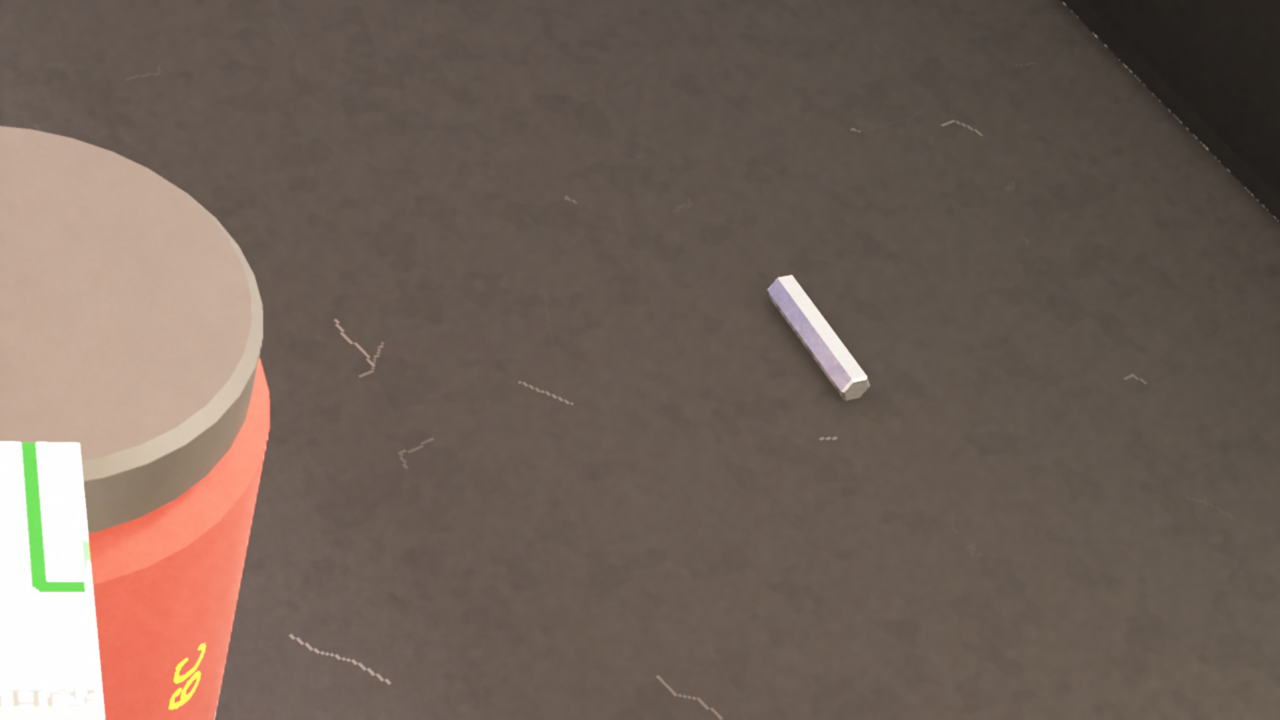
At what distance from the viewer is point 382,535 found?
58.6 cm

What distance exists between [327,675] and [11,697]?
0.846 feet

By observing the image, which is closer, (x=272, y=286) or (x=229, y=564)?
(x=229, y=564)

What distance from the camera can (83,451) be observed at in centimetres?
43.6

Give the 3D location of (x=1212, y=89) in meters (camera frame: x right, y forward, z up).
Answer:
(0.131, 0.718, 0.062)

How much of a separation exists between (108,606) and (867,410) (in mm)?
228

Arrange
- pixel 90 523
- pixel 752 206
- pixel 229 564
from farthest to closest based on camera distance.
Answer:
pixel 752 206 → pixel 229 564 → pixel 90 523

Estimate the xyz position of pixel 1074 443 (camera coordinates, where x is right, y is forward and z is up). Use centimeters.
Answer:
(9.0, 64.7, -1.7)

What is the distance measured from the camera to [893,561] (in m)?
0.610

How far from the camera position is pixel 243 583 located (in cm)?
56.9

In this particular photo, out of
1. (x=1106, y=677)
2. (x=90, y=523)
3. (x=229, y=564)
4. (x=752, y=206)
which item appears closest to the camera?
(x=90, y=523)

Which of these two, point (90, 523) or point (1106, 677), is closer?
point (90, 523)

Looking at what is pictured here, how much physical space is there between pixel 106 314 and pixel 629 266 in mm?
215

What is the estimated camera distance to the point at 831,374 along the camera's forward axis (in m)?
0.641

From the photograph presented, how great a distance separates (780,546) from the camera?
0.606 m

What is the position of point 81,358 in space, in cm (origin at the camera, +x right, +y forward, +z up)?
(-8.0, 44.9, 0.0)

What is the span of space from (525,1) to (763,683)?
20.7cm

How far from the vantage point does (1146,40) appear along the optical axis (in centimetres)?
73.7

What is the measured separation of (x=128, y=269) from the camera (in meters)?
0.465

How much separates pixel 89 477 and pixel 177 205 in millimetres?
59

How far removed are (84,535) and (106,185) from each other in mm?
168

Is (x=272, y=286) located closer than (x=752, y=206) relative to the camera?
Yes

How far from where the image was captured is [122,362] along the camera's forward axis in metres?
0.451
